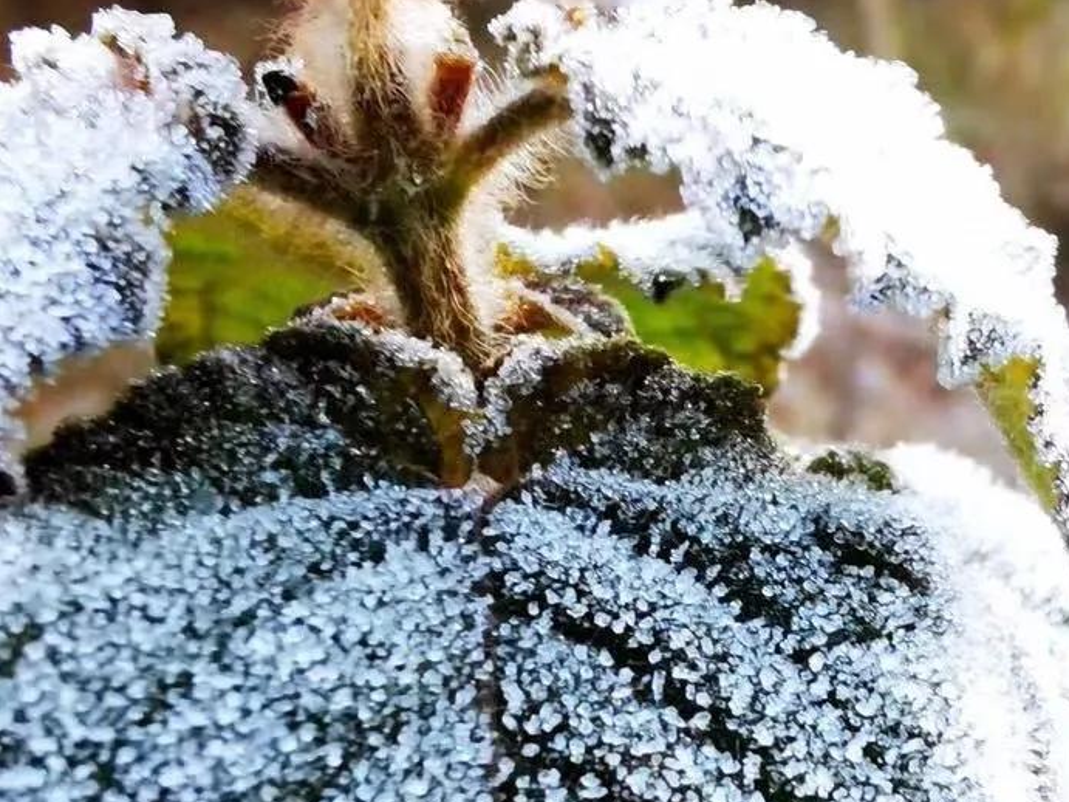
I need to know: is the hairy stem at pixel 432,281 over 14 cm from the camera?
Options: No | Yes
Yes
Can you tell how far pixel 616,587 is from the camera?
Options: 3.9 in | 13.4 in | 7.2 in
7.2 in
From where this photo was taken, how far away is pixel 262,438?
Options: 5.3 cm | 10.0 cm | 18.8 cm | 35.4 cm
18.8 cm
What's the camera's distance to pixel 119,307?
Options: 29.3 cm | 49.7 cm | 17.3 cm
17.3 cm
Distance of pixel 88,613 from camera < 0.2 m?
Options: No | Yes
Yes
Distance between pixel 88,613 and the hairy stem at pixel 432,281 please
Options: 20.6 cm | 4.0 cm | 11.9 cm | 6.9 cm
4.0 cm
